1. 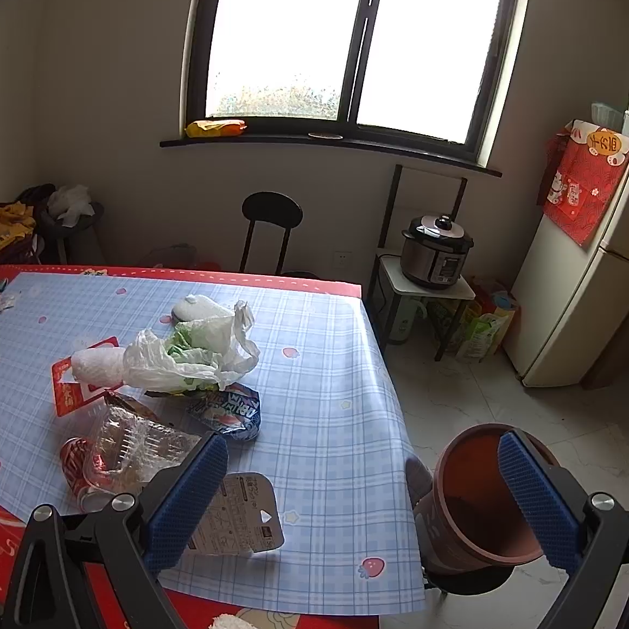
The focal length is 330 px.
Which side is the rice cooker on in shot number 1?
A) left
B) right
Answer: B) right
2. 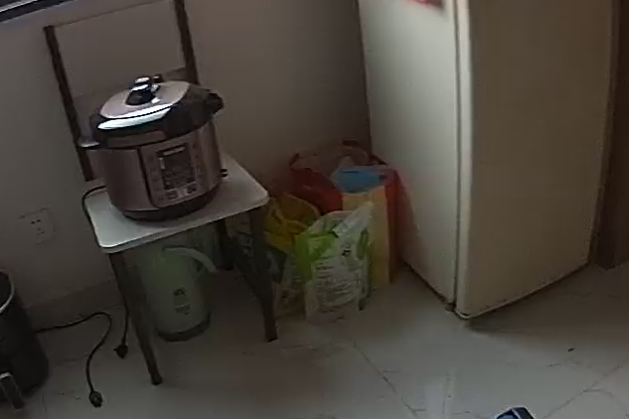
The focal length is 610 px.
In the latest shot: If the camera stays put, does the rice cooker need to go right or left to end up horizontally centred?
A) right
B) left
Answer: A) right
